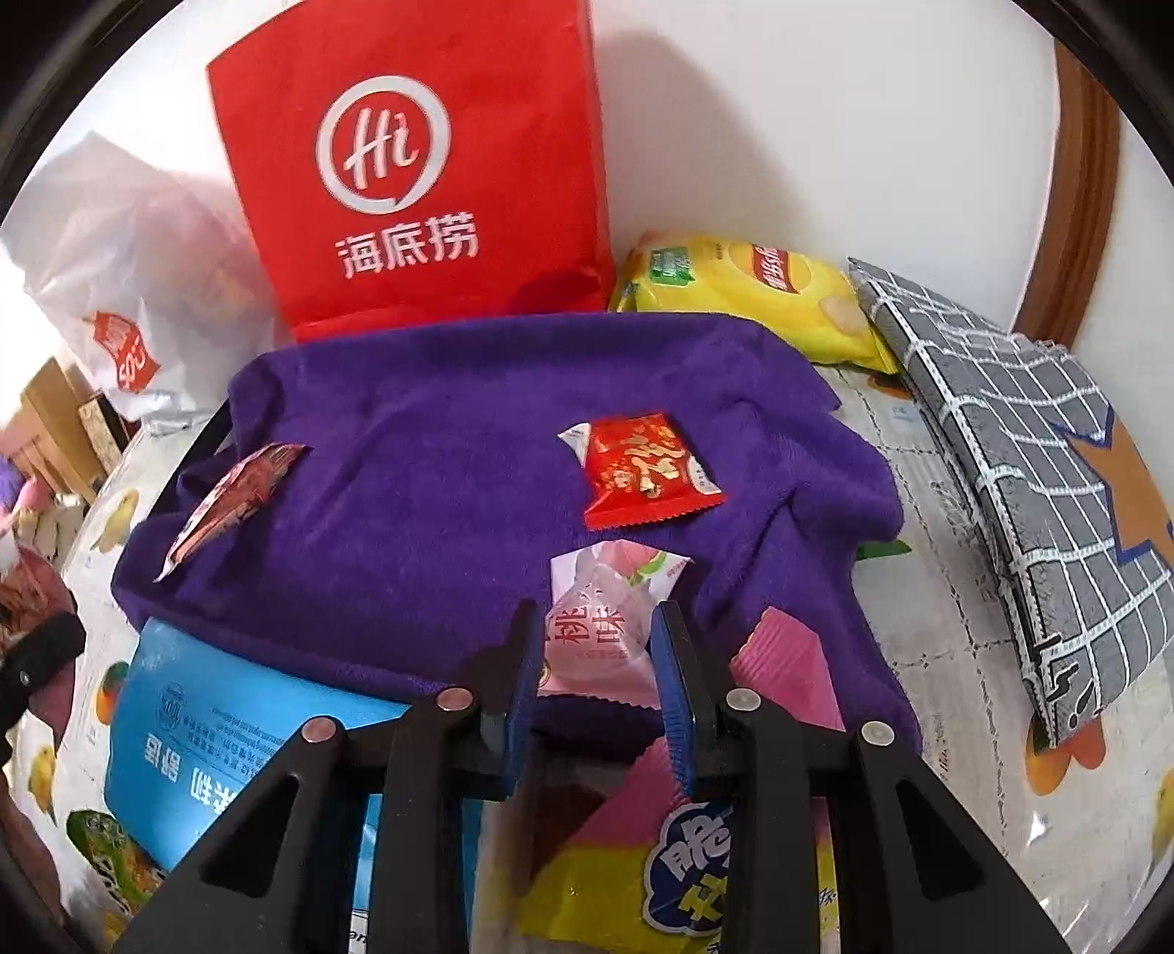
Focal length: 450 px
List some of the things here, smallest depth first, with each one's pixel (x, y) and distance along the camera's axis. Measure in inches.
red candy packet: [638, 470]; 7.0 in
red candy packet: [249, 485]; 7.6 in
purple towel: [436, 490]; 8.0 in
yellow chip bag: [808, 302]; 9.6 in

